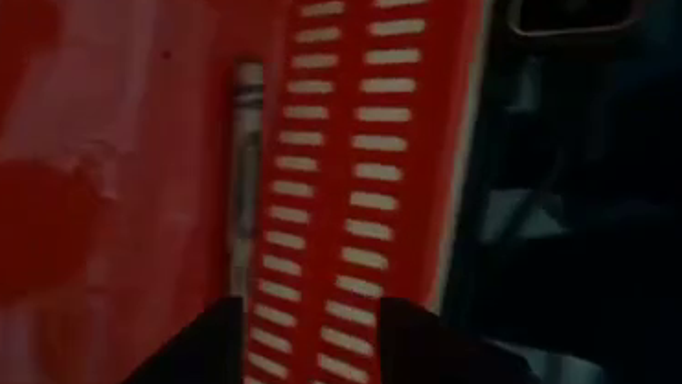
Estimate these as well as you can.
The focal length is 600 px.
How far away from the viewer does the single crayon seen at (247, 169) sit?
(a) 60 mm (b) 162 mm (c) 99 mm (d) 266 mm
b
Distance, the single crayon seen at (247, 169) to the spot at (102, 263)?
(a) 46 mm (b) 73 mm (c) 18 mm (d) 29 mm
a
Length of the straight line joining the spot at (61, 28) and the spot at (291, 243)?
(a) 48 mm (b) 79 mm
b
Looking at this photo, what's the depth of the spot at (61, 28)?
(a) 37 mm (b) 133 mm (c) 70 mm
b
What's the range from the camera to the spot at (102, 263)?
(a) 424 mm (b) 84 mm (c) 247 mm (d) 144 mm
d
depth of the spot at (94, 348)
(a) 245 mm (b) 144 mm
b
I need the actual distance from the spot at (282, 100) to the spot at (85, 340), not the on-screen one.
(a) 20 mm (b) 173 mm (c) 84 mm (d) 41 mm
c
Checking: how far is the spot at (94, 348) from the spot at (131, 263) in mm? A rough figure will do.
23 mm
